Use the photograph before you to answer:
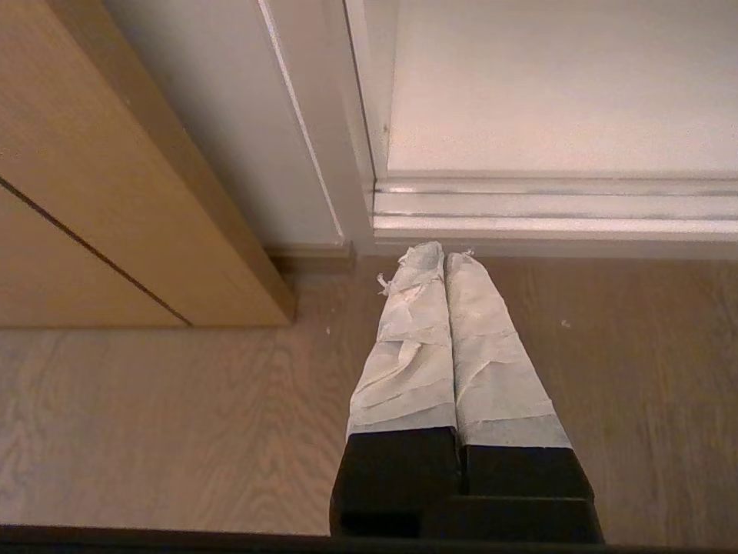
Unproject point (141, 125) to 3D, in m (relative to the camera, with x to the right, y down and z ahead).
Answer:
(-0.160, -0.107, 0.361)

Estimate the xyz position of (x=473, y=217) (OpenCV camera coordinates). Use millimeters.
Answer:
(152, -86, 720)

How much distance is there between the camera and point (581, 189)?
0.716 meters

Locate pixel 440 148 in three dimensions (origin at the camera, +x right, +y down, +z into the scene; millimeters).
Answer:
(109, -196, 760)

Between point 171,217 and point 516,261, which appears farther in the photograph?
point 516,261

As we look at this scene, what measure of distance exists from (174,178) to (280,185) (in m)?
0.201

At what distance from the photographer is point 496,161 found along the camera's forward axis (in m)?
0.741

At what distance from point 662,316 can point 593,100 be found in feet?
1.143

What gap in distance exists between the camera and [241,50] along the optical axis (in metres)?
0.429

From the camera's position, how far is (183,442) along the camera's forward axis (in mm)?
691

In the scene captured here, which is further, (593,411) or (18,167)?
(593,411)

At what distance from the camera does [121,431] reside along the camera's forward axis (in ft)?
2.323

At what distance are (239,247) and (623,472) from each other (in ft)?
1.790

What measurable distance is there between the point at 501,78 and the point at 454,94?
0.082 m

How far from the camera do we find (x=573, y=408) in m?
0.656

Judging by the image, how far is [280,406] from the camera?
0.696 meters

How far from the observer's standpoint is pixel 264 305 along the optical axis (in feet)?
2.161

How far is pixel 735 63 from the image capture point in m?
0.771

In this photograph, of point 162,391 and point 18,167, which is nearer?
point 18,167

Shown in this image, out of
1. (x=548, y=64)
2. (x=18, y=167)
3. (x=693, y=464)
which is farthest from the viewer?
(x=548, y=64)

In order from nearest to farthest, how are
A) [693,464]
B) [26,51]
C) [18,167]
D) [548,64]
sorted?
[26,51] → [18,167] → [693,464] → [548,64]

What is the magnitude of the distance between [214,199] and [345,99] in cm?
16.1

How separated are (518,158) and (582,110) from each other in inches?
5.44
